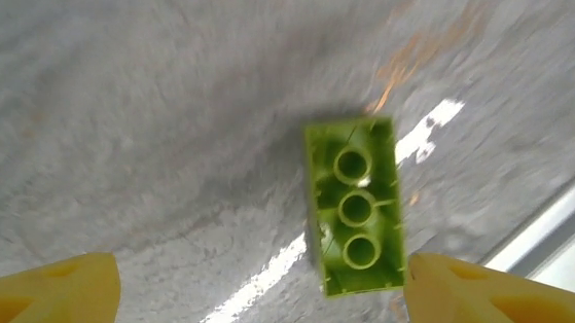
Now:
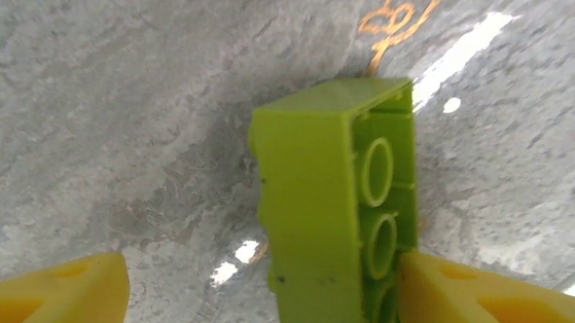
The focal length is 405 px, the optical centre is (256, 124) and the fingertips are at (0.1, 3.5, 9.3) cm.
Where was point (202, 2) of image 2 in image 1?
[287, 57]
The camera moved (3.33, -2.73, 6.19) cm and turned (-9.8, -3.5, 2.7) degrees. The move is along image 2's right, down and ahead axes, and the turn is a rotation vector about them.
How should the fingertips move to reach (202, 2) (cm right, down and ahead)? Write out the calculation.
Match in image 1: (287, 57)
Lens distortion: small
Corrected for the turn = (287, 57) rotated by (9.8, 3.5, -2.7) degrees = (309, -20)
Parallax in x = 309 - 202 = 107 px
Pixels from centre = 309 - 256 = 53 px
Depth = (focal length · move right - pixels from centre · move ahead) / parallax = (405 · 3.33 - 53 · 6.19) / 107 = (1348.65 - 328.07) / 107 = 1020.58 / 107 = 9.5 cm
Right of the camera = (x - centre x) · depth / focal length = (202 - 256) · 9.5 / 405 = -1.3 cm
Down from the camera = (y - centre y) · depth / focal length = (2 - 124) · 9.5 / 405 = -2.9 cm
Offset = (right, down, depth) - fingertips = (-1.3, -2.9, 9.5) - (0.1, 3.5, 9.3) = (-1.4, -6.4, 0.2) cm
Between the fingers? no
